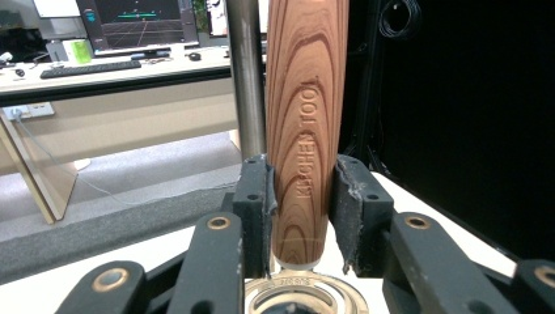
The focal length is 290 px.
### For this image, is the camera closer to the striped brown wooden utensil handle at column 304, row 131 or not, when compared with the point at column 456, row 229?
Yep.

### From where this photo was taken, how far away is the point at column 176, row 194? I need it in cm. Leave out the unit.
173.5

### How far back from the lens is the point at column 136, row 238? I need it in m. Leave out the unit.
1.415

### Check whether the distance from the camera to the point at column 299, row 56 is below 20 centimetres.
Yep.

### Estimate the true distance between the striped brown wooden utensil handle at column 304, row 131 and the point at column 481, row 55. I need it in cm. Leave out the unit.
123.7

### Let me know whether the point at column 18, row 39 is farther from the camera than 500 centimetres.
Nope.

